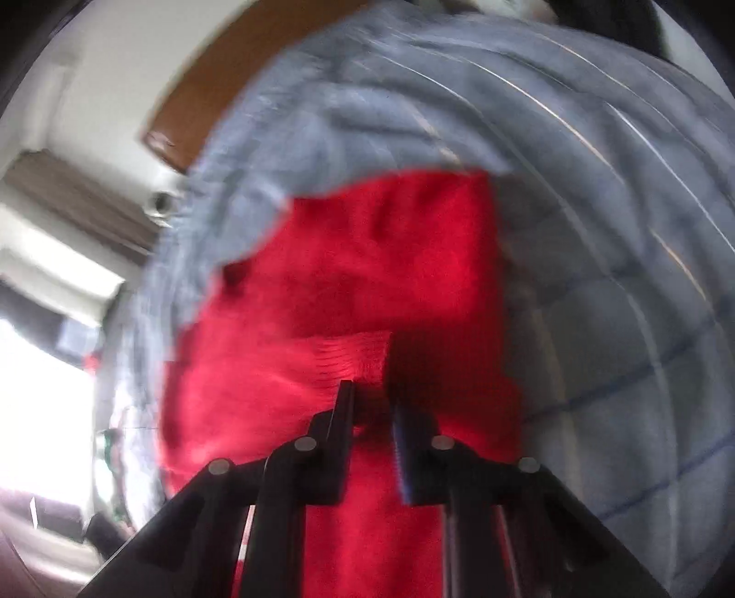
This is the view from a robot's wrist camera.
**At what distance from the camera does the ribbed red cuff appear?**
13.0 cm

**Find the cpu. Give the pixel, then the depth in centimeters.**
not in view

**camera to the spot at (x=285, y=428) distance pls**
13.9 cm

